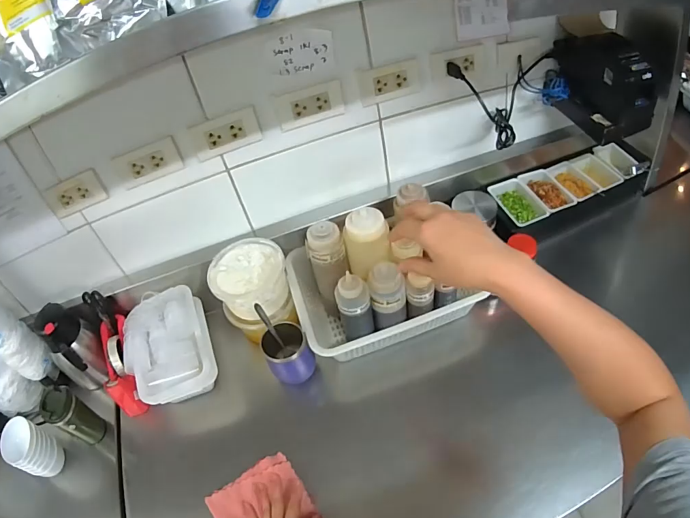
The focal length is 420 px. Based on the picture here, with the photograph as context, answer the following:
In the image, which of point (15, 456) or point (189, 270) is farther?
point (189, 270)

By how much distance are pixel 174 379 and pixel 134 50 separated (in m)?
0.576

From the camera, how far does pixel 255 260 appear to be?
768 mm

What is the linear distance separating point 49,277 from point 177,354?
0.371m

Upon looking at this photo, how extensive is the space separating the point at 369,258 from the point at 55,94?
534 mm

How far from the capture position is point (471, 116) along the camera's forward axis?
2.665 feet

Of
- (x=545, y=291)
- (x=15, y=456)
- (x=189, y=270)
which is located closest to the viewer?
(x=545, y=291)

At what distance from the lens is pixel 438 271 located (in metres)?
0.423

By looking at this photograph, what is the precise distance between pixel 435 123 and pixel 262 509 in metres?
0.771

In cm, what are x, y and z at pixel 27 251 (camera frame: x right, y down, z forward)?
(-65.4, -0.4, 68.6)

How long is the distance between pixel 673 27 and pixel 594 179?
43.2 centimetres

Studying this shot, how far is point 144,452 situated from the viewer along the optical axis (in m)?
0.676

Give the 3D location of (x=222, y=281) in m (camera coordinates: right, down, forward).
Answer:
(-0.221, 0.042, 0.738)

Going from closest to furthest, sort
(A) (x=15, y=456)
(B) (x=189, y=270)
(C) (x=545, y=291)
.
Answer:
(C) (x=545, y=291) → (A) (x=15, y=456) → (B) (x=189, y=270)

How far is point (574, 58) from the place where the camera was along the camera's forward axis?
0.708 metres

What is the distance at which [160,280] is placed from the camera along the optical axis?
0.858 meters

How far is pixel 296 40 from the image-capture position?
60.8 centimetres

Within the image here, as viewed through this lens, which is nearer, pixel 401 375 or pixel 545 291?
pixel 545 291

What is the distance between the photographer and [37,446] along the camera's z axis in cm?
58.5

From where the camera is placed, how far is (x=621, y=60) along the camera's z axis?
598 mm

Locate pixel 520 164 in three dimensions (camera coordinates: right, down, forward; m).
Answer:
(0.424, -0.221, 0.929)

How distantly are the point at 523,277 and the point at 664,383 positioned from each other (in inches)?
7.16
